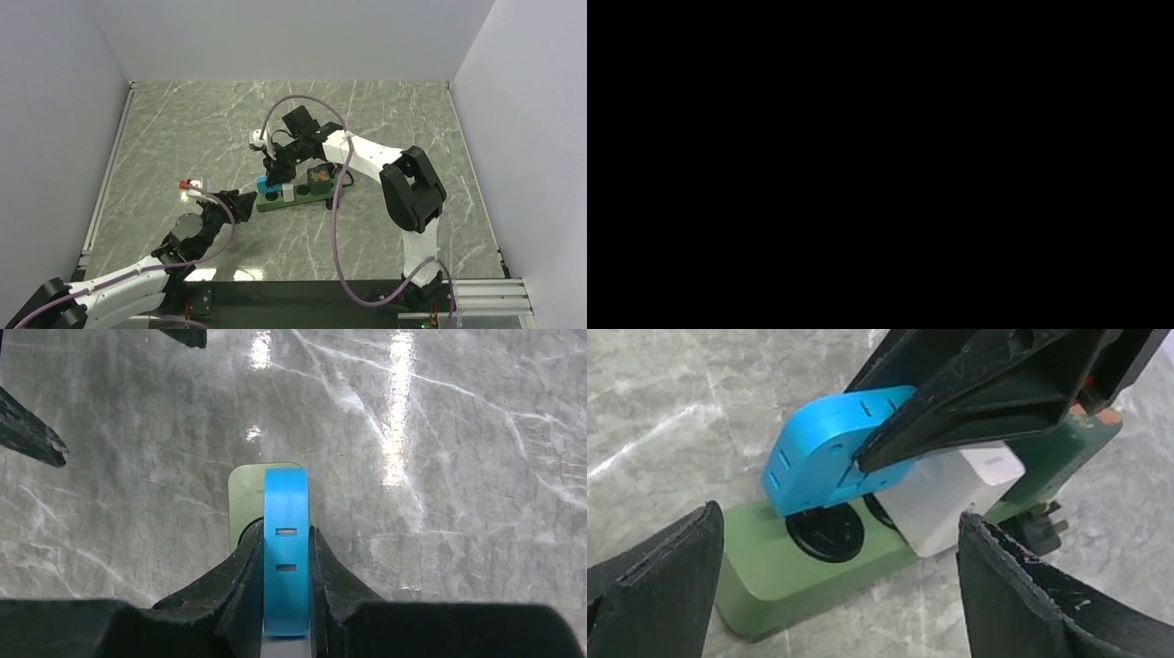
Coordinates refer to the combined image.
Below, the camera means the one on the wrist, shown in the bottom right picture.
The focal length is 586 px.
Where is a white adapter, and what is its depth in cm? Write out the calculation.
Pixel: (948, 496)
Endpoints: (898, 531), (1008, 449)
Apparent size = √((1008 − 898)² + (531 − 449)²) = 137 px
True size ≈ 6.1 cm
Distance = focal length × true size / apparent size = 586 × 6.1 / 137 = 26.1 cm
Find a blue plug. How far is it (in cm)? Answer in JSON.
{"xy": [827, 450], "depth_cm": 20.4}
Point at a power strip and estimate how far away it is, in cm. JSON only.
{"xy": [805, 572], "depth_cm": 23.8}
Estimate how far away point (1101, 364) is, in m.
0.202
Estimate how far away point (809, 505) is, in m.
0.231
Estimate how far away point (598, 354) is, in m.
0.277
